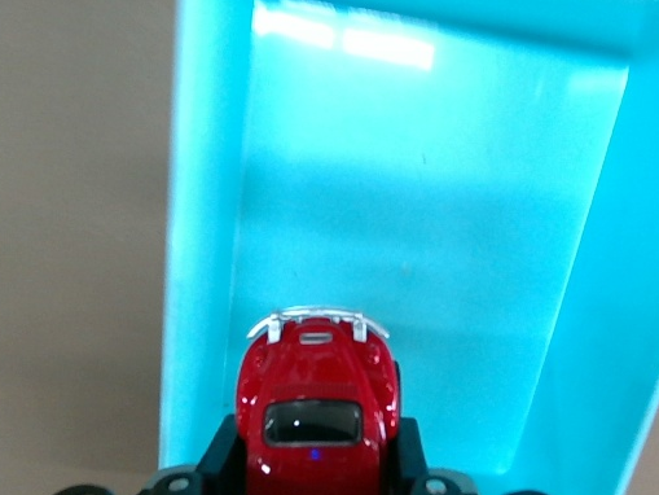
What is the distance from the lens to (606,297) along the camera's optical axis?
280mm

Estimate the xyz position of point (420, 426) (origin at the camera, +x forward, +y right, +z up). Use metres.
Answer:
(0.354, 0.065, -0.129)

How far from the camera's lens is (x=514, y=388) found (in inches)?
13.54

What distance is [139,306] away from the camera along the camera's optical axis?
0.332 metres

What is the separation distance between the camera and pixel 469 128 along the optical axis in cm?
30.0

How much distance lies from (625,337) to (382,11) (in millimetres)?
223

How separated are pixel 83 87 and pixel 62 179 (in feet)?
0.185

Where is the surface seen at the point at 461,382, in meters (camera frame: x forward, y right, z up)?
(0.344, 0.093, -0.095)

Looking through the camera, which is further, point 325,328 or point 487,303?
point 487,303

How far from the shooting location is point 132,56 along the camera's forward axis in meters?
0.293

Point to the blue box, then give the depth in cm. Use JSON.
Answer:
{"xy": [200, 210], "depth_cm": 24.1}

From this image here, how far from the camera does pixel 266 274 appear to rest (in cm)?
32.6

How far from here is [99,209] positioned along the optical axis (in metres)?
0.316

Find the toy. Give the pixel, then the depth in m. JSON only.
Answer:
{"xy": [317, 437], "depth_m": 0.124}

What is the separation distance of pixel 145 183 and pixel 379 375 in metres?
0.225

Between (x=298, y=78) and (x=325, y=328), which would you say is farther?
(x=298, y=78)

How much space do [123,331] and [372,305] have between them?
166 mm

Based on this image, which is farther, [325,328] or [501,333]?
[501,333]

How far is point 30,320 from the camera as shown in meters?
0.336
